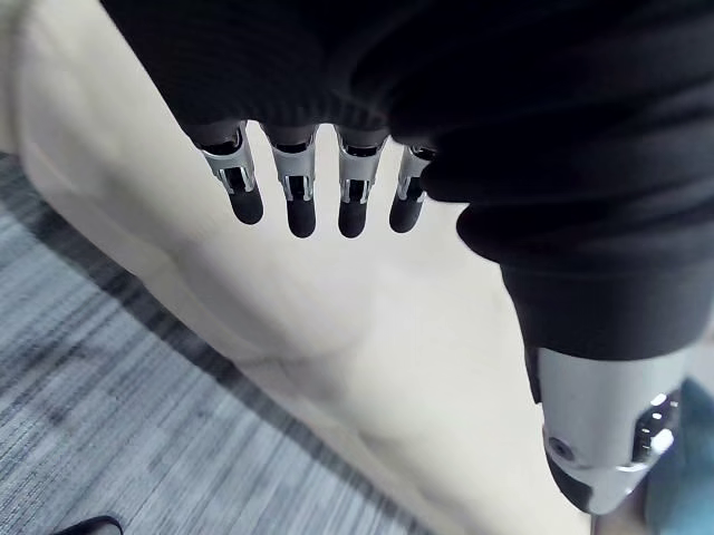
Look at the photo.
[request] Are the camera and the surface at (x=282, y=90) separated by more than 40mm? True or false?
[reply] true
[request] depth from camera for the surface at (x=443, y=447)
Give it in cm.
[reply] It's 38.5cm away.
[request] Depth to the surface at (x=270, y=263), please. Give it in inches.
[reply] I'd say 11.2in.
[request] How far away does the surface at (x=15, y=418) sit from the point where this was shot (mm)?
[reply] 425mm.
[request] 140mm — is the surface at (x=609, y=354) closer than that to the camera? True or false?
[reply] true
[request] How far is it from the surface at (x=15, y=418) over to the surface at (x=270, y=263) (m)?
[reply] I get 0.438m.
